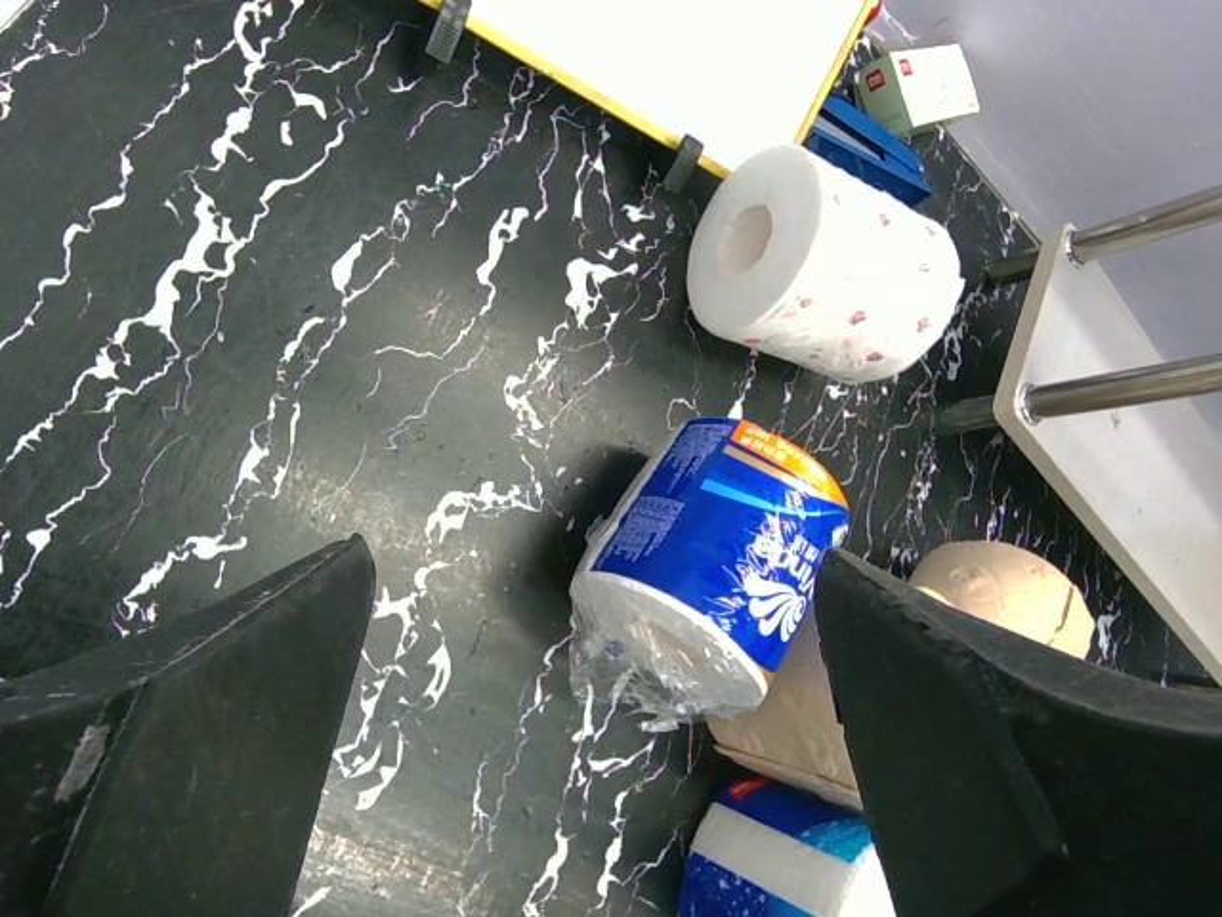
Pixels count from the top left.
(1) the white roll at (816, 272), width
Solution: about 101 millimetres
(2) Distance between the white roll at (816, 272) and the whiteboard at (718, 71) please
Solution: about 135 millimetres
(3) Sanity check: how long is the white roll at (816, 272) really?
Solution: about 154 millimetres
